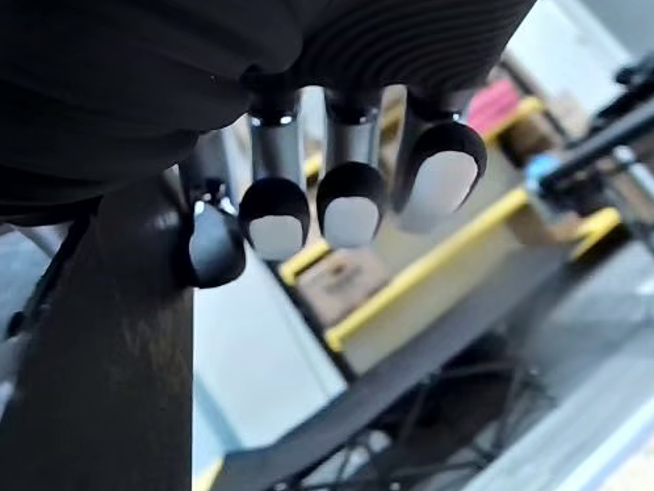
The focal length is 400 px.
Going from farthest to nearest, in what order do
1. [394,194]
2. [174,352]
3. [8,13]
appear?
1. [394,194]
2. [174,352]
3. [8,13]

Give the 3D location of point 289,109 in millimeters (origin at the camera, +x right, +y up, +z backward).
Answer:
(-10, 37, -108)

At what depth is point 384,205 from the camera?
0.119 meters

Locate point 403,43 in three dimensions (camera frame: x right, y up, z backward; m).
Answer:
(0.014, 0.037, -0.074)

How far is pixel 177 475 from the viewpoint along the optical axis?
0.076 m

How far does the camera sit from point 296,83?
0.310 ft

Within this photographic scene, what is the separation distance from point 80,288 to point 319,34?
0.192 ft

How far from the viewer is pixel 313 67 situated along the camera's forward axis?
3.24 inches

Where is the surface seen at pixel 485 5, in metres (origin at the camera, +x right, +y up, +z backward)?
(0.025, 0.038, -0.065)

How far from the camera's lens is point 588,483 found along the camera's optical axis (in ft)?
1.024

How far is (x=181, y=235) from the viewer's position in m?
0.113

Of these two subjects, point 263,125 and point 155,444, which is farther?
point 263,125

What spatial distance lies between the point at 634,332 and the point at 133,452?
1.608m

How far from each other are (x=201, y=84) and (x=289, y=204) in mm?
59

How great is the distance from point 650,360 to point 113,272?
1445 millimetres

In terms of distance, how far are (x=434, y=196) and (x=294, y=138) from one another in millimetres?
43

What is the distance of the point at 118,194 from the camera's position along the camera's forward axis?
8.2 cm

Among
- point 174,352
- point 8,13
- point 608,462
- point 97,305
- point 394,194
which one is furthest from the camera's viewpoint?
point 608,462

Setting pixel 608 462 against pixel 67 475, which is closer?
pixel 67 475

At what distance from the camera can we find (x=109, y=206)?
0.076m

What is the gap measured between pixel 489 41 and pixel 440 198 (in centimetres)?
4.5

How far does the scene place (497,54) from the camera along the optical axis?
8.0 cm
